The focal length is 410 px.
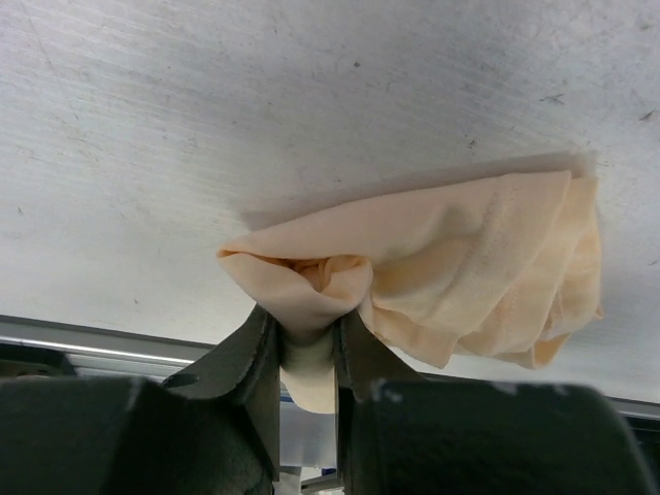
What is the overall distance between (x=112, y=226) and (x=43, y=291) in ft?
0.236

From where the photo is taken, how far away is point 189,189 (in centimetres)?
12.0

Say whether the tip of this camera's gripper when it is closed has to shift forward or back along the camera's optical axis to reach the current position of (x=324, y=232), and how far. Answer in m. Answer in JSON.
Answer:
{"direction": "back", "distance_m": 0.024}

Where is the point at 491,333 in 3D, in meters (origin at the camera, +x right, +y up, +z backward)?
(0.063, -0.032, -0.157)

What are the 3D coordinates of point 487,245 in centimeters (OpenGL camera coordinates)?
(4.8, 0.2, -12.2)

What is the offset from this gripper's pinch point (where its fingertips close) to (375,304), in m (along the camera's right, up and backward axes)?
(0.023, -0.003, -0.004)

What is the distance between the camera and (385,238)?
4.92 inches

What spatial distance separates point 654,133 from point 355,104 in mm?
74

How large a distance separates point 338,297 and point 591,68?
0.087 metres

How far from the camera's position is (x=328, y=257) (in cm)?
13.5

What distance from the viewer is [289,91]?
0.092 metres

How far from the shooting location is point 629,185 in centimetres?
11.4

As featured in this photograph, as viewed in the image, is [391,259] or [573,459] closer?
[573,459]

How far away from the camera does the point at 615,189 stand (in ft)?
0.379

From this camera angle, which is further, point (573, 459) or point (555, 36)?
point (555, 36)

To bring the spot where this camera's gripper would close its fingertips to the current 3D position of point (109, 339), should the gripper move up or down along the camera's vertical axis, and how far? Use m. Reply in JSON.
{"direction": "down", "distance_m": 0.035}

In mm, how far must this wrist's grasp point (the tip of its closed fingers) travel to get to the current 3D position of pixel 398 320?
36

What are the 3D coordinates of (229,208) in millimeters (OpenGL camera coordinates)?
(-31, 14, -127)

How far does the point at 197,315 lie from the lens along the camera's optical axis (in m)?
0.195

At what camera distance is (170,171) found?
0.114 meters

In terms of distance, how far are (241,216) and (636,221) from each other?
4.96 inches

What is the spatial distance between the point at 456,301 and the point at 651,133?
0.071 metres

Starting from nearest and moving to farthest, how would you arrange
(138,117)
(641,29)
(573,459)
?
1. (573,459)
2. (641,29)
3. (138,117)

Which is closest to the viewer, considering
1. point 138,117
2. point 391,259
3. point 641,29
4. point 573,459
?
point 573,459

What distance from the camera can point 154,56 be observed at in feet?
0.279

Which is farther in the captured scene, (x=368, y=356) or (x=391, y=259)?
(x=391, y=259)

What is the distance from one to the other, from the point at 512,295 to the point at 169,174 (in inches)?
4.71
